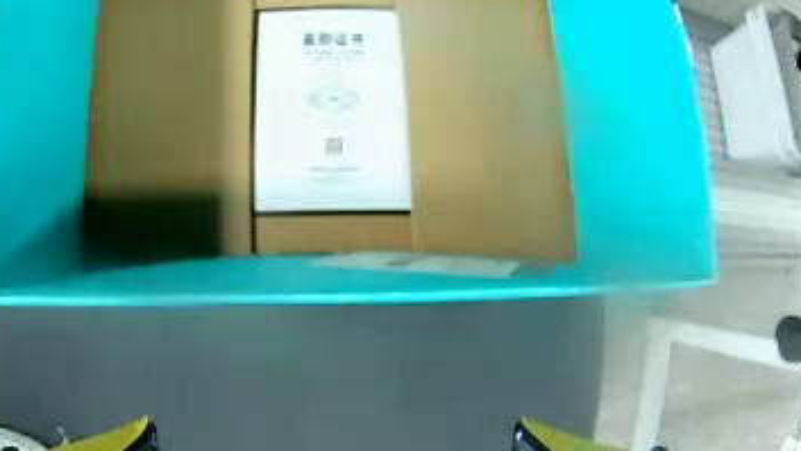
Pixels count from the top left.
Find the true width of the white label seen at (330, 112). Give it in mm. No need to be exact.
roughly 112mm
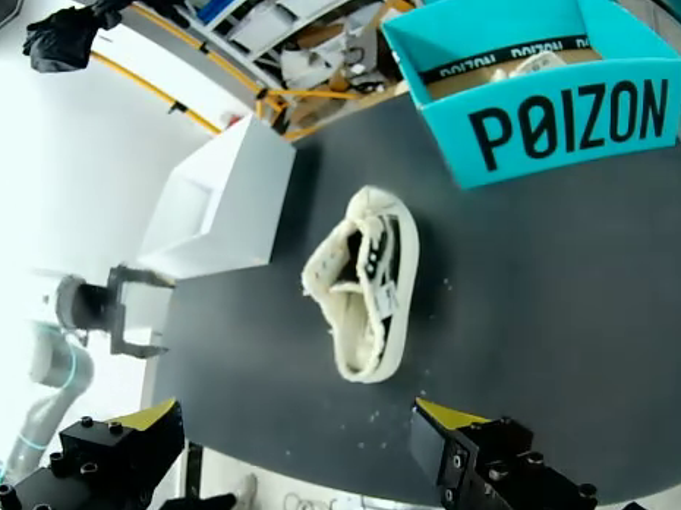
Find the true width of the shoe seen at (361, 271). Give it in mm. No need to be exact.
roughly 134mm
